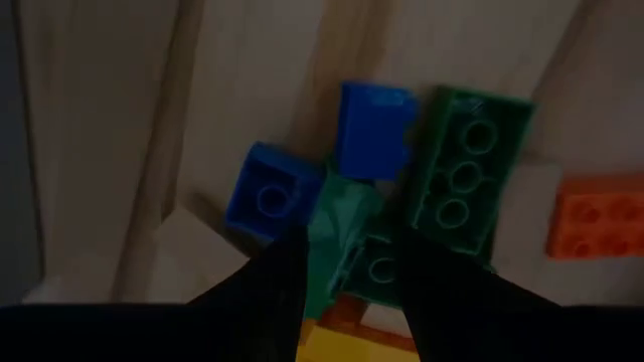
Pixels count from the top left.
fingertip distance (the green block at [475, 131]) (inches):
2.5
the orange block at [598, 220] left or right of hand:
right
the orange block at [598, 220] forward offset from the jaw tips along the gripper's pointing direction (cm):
3.0
